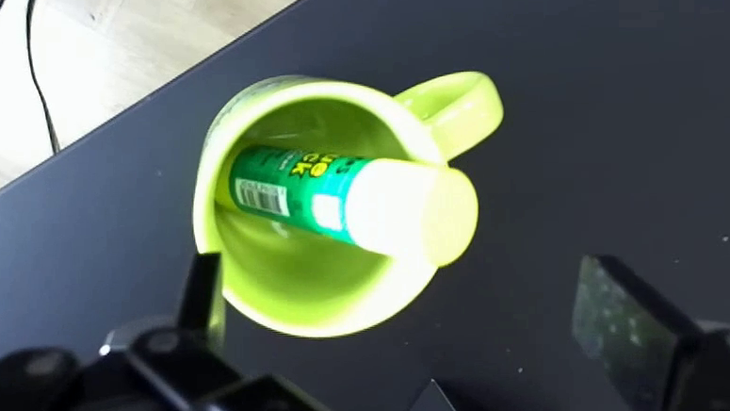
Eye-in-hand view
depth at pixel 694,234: 369mm.
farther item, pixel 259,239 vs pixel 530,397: Pixel 530,397.
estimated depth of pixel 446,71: 323mm.
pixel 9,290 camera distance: 303mm.
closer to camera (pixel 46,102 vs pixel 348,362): Pixel 348,362.
